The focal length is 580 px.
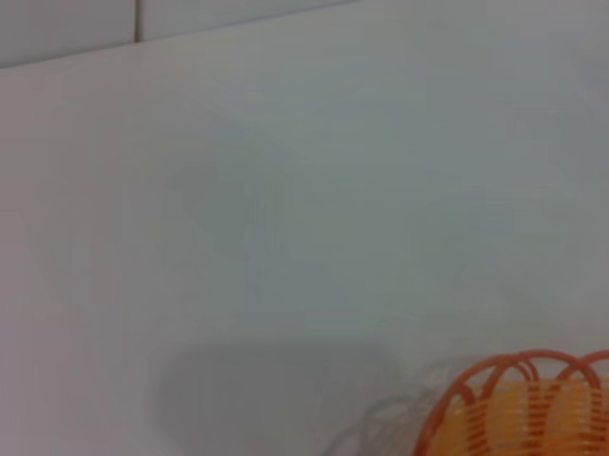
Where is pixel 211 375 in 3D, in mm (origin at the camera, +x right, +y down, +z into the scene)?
(-36, 61, 244)

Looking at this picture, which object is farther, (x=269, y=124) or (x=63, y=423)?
(x=269, y=124)

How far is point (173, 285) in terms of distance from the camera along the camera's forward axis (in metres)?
0.269

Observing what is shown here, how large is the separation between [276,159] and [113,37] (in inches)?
5.04

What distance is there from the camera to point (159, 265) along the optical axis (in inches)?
10.80

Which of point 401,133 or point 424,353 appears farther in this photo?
point 401,133

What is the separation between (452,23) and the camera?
1.618 feet

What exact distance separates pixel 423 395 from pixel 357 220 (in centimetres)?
10.3

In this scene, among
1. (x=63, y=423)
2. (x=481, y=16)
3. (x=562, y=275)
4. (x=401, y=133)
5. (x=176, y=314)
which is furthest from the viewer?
(x=481, y=16)

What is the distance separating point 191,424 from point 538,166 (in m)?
0.282

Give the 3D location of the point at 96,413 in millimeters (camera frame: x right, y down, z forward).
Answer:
(-77, 70, 225)

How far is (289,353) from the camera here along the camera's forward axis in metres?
0.258

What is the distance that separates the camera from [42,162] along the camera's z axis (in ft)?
0.985

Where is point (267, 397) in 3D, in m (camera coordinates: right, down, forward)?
(-0.013, 0.070, 0.243)

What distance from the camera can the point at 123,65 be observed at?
1.194 ft

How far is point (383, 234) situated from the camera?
318mm

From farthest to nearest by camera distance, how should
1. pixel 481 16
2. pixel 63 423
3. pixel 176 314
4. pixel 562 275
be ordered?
pixel 481 16, pixel 562 275, pixel 176 314, pixel 63 423

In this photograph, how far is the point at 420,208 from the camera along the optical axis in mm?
338

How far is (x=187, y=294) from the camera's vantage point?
267mm

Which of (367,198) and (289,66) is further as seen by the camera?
(289,66)

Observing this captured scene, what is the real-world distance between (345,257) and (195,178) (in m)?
0.093

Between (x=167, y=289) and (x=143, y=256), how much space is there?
0.072 ft

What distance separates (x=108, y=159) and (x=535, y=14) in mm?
422
